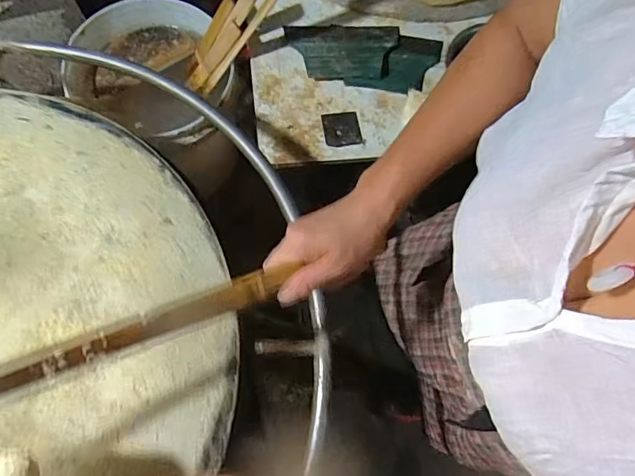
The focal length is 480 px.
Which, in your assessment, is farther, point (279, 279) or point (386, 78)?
point (386, 78)

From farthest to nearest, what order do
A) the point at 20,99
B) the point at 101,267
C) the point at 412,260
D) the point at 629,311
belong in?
the point at 412,260, the point at 20,99, the point at 101,267, the point at 629,311

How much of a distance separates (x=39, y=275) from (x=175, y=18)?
583 millimetres

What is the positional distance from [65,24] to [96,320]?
2.285 ft

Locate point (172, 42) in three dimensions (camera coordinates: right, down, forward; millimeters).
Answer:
(-274, -369, 885)

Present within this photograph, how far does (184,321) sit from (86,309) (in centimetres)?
16.7

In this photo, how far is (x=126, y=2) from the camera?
32.31 inches

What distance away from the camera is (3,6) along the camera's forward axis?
80.7 cm

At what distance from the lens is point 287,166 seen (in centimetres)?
75.8

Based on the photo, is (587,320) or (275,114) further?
(275,114)

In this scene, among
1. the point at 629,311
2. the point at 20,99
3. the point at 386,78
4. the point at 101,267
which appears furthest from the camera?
the point at 386,78

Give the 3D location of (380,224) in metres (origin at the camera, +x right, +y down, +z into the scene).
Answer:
(0.054, -0.011, 0.412)

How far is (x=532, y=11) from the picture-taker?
38.3 cm

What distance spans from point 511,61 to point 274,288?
274mm

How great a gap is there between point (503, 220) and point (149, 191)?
39.3 cm

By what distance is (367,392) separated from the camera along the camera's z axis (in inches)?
49.14

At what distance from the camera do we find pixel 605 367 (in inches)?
9.58

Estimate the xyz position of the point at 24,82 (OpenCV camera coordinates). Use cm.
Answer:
(-58.2, -31.0, 92.0)

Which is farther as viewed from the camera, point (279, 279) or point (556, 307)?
point (279, 279)

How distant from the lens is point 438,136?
1.391 ft

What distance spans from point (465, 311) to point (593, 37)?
0.180 meters

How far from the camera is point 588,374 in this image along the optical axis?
0.823 feet

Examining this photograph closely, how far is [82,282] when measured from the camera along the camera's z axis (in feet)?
1.650
